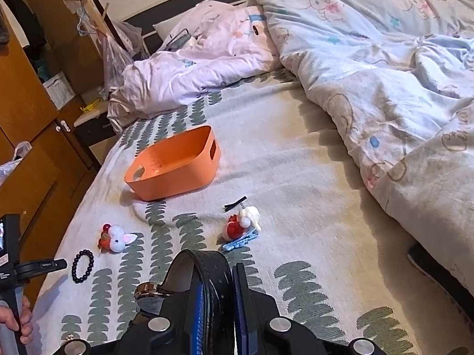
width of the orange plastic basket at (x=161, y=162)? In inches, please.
Best guess: 7.8 in.
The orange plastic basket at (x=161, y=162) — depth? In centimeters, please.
Around 64.5 cm.
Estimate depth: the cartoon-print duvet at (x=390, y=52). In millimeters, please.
Somewhere near 608 mm.
